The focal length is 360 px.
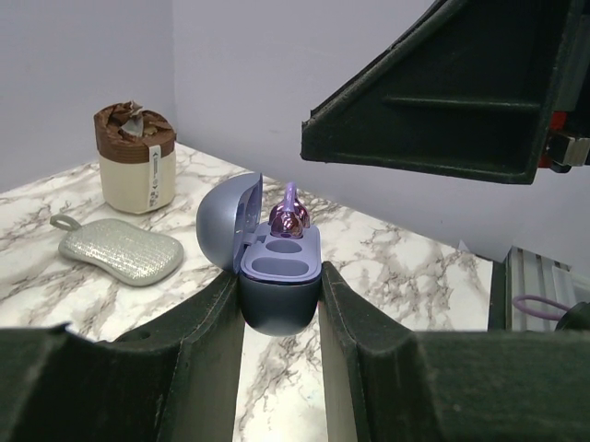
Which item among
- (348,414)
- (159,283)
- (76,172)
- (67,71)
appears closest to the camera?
(348,414)

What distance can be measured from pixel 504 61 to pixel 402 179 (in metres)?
0.55

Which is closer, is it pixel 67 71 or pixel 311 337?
pixel 311 337

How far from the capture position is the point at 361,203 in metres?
0.71

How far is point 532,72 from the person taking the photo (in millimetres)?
111

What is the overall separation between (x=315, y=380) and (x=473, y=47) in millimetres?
332

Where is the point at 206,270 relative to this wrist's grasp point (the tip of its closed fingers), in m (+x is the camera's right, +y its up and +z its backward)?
(-0.113, -0.040, -0.326)

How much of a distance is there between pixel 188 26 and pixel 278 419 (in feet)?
2.35

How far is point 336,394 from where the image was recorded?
0.08 m

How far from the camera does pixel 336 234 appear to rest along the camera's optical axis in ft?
1.93

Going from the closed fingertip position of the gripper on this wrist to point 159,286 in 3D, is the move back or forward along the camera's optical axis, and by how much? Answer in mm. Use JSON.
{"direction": "forward", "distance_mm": 288}

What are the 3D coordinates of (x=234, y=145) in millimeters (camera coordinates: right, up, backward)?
(-137, 174, -789)

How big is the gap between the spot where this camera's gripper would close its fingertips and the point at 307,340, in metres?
0.28

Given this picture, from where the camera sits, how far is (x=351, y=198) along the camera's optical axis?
2.342 ft

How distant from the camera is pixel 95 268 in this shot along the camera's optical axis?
1.464 feet

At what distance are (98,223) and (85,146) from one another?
0.25 meters

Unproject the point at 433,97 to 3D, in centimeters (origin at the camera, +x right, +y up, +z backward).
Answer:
(4.6, 4.4, -12.2)

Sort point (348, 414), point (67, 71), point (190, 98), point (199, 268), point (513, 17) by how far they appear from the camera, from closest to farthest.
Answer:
point (348, 414), point (513, 17), point (199, 268), point (67, 71), point (190, 98)

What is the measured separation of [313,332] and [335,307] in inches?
13.21

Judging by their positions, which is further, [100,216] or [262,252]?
[100,216]

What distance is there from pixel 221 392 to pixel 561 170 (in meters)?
0.14

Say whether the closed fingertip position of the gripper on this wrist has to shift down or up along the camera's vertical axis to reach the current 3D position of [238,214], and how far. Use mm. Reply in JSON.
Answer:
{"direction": "up", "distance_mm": 22}

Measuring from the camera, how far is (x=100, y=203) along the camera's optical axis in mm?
563

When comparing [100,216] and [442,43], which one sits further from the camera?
[100,216]

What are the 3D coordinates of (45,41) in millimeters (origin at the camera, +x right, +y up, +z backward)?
(-375, 273, -532)

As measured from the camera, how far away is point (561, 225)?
1.865 ft

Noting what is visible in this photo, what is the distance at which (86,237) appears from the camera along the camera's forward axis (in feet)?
1.52
